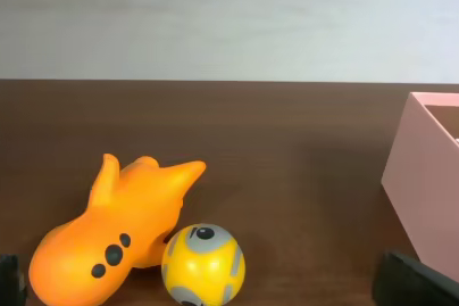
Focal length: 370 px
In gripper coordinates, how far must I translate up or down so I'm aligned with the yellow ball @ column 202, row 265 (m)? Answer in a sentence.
The gripper's vertical error to the yellow ball @ column 202, row 265, expressed in its own frame, is 0.102 metres down.
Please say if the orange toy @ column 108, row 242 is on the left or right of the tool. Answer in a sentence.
In the photo, the orange toy @ column 108, row 242 is found to the left of the gripper.
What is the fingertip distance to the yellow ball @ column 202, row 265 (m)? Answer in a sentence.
Distance from the claw tips to the yellow ball @ column 202, row 265 is estimated at 0.147 metres.
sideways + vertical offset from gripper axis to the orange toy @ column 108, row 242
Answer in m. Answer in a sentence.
Aligning the claw with the orange toy @ column 108, row 242 in the gripper's own frame takes 0.063 metres left and 0.099 metres down.
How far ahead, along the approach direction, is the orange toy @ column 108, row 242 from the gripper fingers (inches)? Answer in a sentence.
Ignoring sideways offset, the orange toy @ column 108, row 242 is ahead of the fingertips along the approach axis by 4.8 inches.
